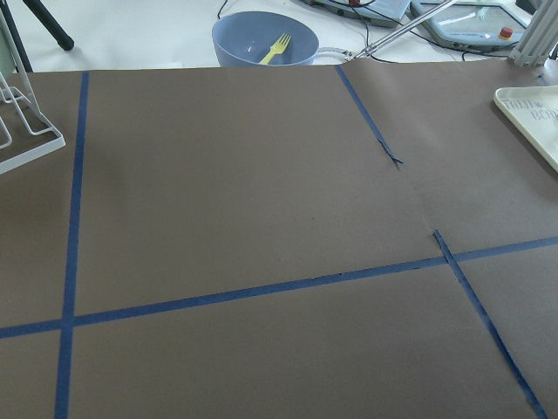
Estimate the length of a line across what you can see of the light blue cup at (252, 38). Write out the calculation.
Physical size: about 19.0 cm
Opposite edges: (213, 39), (317, 37)
Apparent size = sqrt((317 - 213)^2 + (39 - 37)^2) = 104 px
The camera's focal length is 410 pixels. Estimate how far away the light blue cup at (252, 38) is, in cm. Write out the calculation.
Depth = focal length * physical size / apparent size = 410 * 19.0 / 104 = 74.9 cm
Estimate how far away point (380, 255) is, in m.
0.455
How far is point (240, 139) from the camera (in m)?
0.538
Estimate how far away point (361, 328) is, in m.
0.397
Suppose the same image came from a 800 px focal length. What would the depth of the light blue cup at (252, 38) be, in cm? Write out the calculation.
Depth = focal length * physical size / apparent size = 800 * 19.0 / 104 = 146.2 cm
